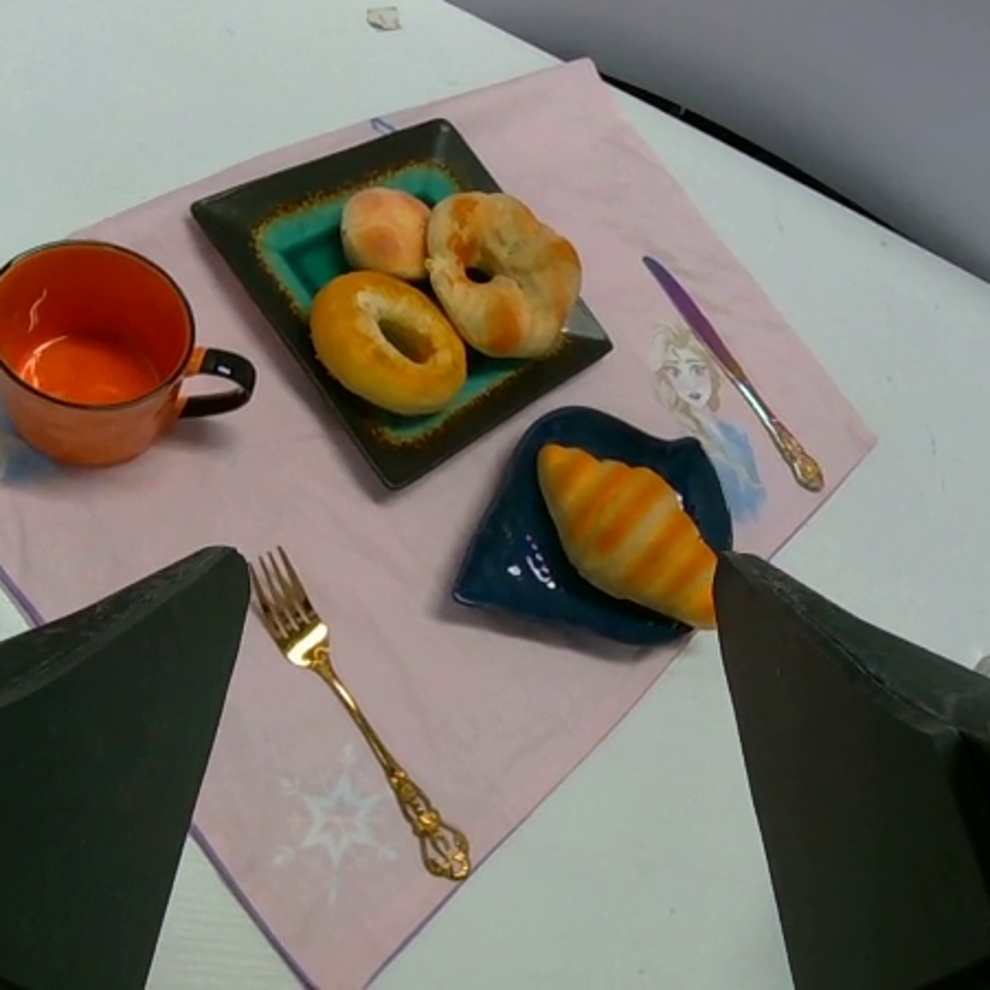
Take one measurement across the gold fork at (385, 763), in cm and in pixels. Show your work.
Actual span: about 20.2 cm
Endpoints: (257, 562), (460, 881)
Apparent span = sqrt((460 - 257)^2 + (881 - 562)^2) = 378 px
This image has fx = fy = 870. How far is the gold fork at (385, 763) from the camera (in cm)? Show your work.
Depth = focal length * actual span / apparent span = 870 * 20.2 / 378 = 46.5 cm
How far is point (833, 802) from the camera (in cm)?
9.6
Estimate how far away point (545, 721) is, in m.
0.507
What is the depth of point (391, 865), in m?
0.445
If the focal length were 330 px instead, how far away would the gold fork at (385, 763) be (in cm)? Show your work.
Depth = focal length * actual span / apparent span = 330 * 20.2 / 378 = 17.6 cm
